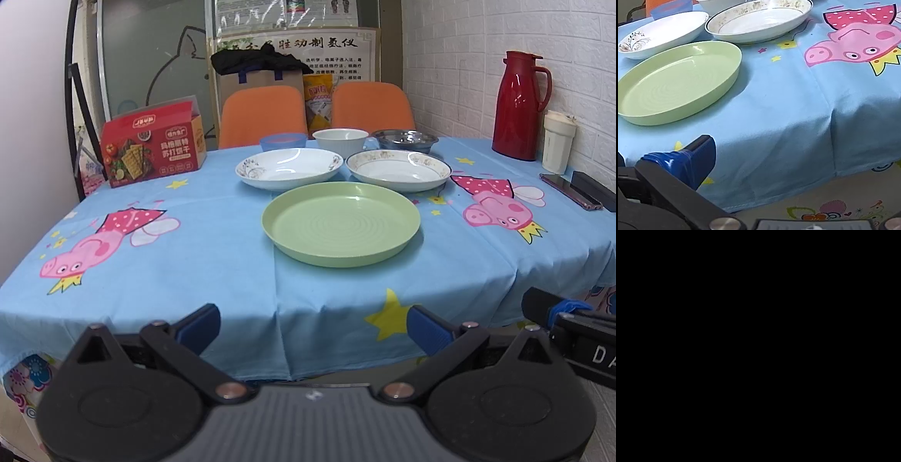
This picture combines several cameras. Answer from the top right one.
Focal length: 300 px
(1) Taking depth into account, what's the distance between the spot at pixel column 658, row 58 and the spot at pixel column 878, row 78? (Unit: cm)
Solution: 32.3
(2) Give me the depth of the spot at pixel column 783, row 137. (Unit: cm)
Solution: 27.1
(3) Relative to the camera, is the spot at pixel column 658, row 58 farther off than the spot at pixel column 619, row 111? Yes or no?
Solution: yes
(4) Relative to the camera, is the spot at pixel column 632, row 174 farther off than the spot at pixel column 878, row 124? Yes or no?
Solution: no
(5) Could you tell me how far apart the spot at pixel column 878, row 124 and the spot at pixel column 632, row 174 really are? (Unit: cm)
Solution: 23.8
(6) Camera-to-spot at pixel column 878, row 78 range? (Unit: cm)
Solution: 29.2
